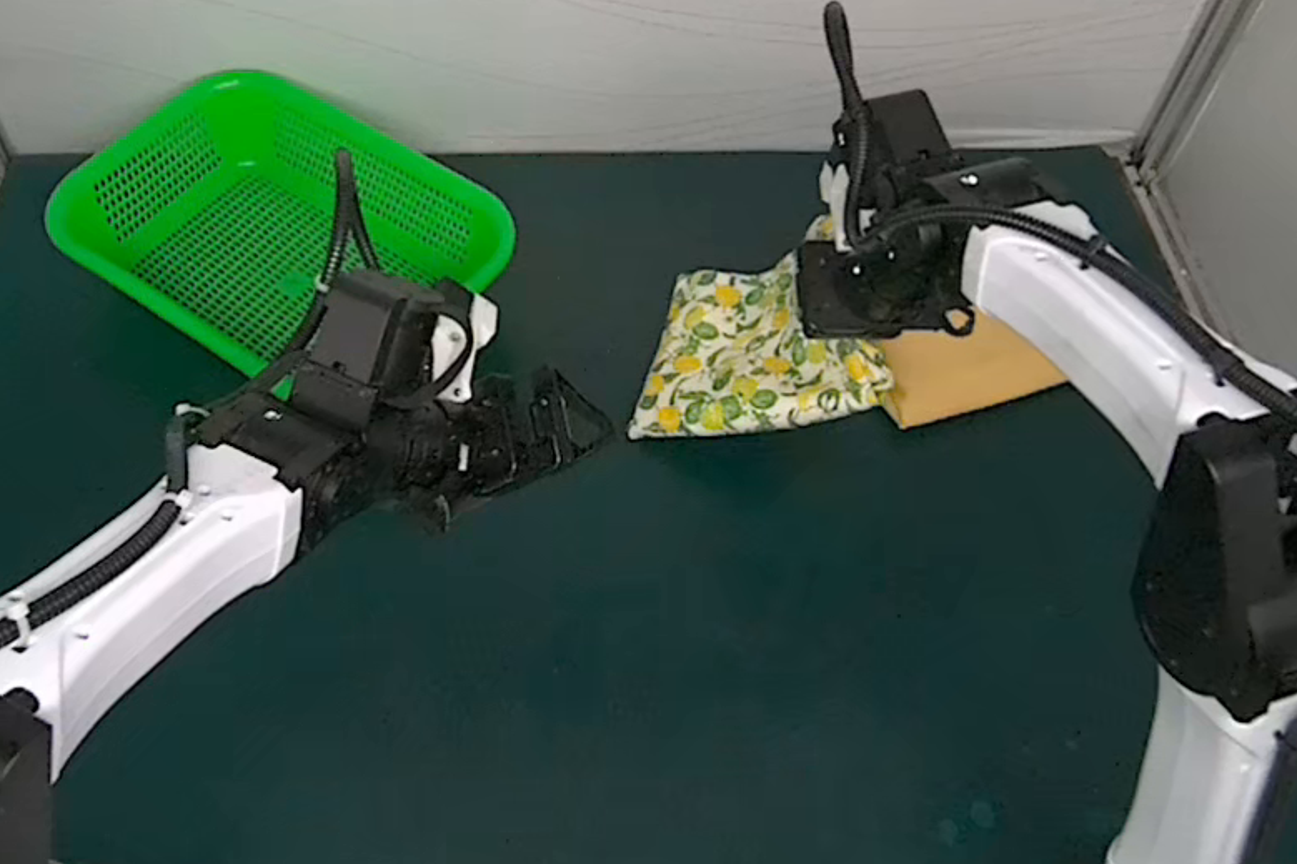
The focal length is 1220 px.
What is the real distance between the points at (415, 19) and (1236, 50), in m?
0.772
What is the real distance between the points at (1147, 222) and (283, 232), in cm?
85.5
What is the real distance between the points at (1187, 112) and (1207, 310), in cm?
19.8
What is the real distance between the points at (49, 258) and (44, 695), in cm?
65.9
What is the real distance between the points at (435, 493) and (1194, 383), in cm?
41.5
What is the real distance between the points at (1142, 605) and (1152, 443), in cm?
7.8
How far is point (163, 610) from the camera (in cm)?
51.8
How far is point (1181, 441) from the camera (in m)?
0.522
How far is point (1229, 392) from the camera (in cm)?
54.5
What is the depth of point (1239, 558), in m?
0.511
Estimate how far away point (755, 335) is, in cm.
102.2
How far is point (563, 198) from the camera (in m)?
1.090
